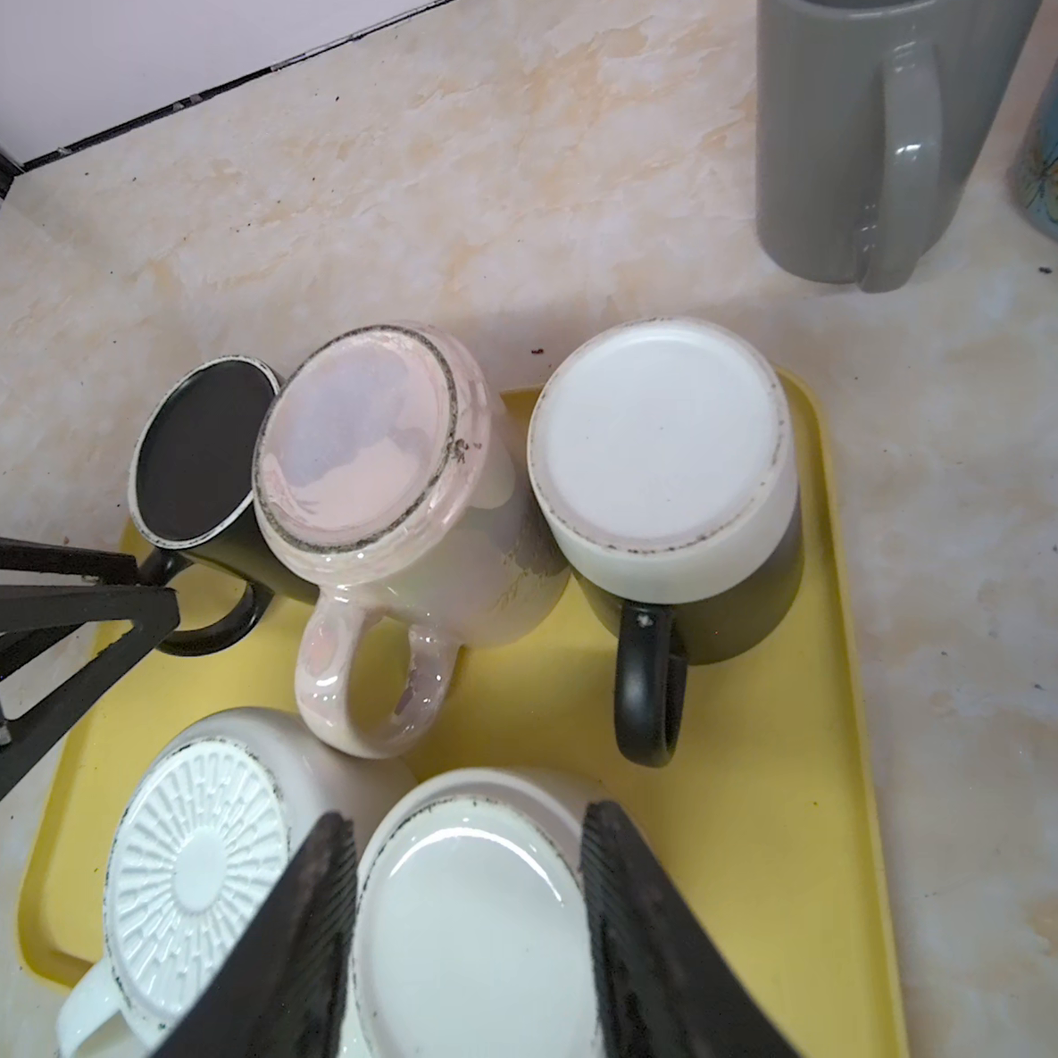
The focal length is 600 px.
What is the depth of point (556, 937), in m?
0.148
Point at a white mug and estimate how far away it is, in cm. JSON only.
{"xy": [237, 787], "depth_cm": 19.1}
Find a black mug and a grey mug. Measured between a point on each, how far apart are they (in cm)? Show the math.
Black mug: at (189, 479), depth ~ 23.8 cm
Grey mug: at (886, 66), depth ~ 17.6 cm
Offset across the image ~ 25.9 cm
Depth offset = 23.8 - 17.6 = 6.2 cm
Straight-line distance = sqrt(offset across the image**2 + depth offset**2) = sqrt(25.9**2 + 6.2**2) = 26.6 cm
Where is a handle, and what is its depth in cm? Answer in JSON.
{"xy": [338, 624], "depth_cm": 18.4}
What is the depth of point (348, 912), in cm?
8.9
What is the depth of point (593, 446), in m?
0.166
